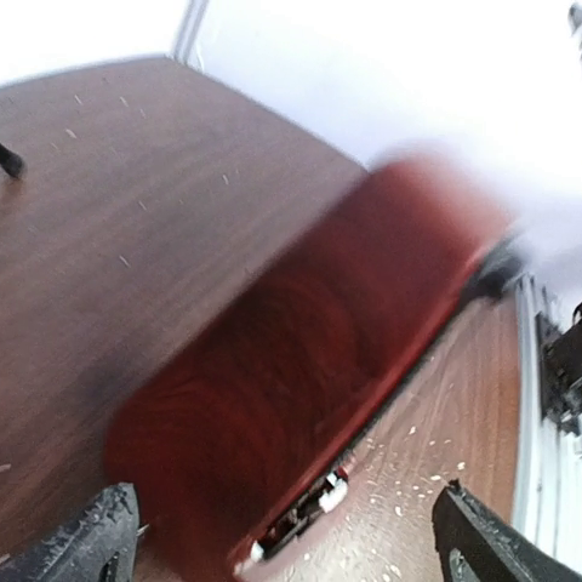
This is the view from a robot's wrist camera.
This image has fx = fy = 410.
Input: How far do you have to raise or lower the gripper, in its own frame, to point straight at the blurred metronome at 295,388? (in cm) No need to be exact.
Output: up: 3
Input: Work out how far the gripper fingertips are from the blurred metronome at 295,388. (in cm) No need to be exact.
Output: 3
